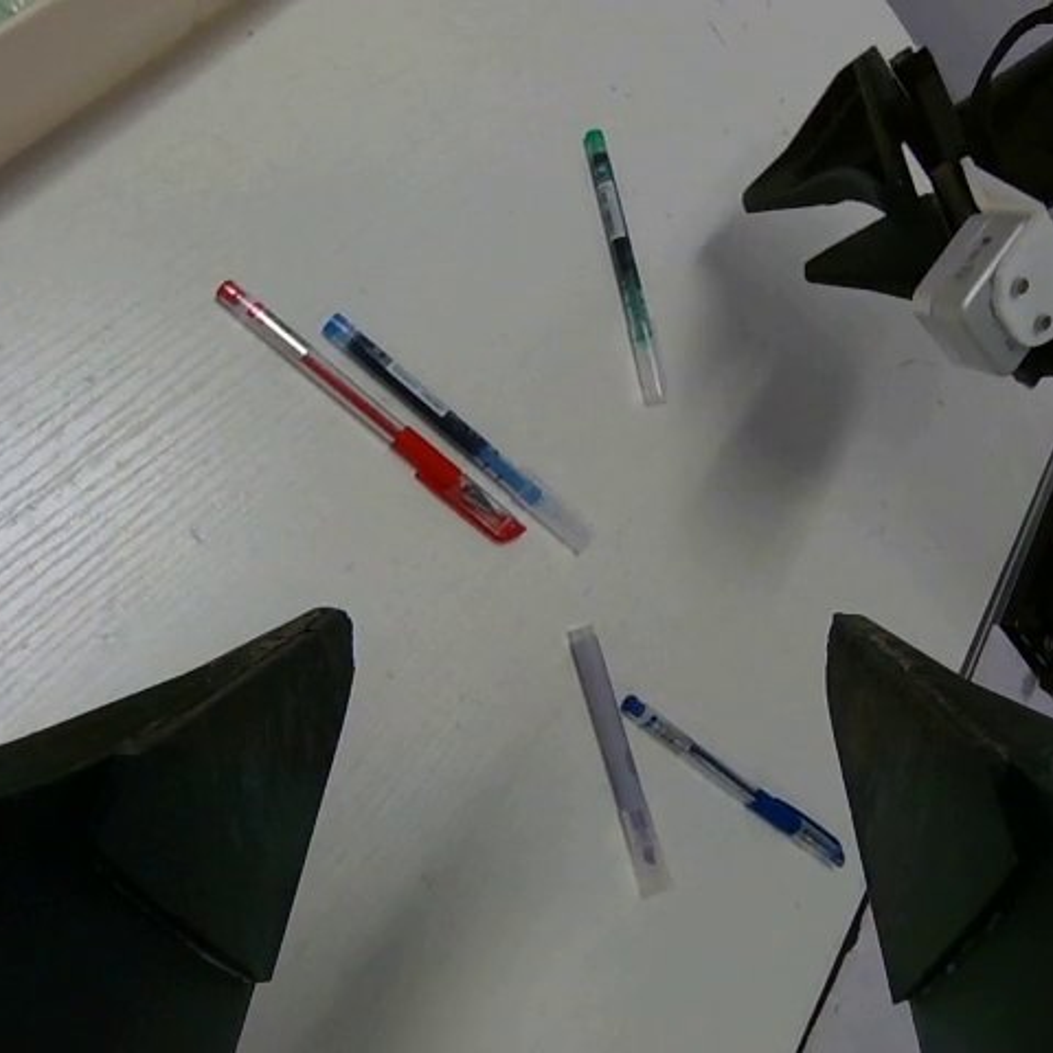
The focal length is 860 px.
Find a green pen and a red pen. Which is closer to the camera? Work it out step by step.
Green pen: pixel (604, 185), depth ≈ 43.0 cm
Red pen: pixel (435, 466), depth ≈ 35.0 cm
Depths: 35.0 < 43.0
Closer to the camera: red pen
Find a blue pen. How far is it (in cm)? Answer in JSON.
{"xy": [760, 801], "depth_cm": 41.2}
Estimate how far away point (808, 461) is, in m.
0.48
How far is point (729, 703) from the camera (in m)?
0.42
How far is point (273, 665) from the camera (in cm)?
11.8
